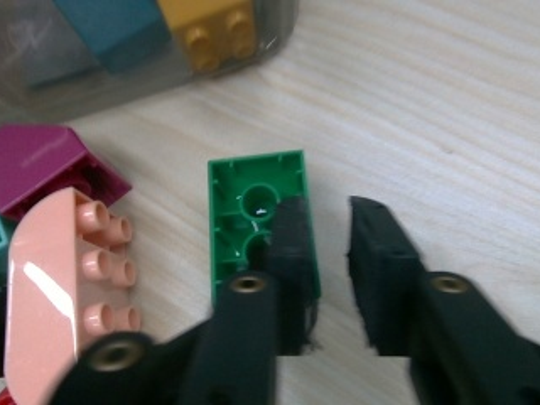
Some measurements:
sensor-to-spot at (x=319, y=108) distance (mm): 153
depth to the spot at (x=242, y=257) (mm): 98
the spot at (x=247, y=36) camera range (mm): 146
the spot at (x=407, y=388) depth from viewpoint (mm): 114
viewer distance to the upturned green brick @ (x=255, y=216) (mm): 106
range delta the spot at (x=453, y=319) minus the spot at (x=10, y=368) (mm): -41
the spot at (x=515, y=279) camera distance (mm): 121
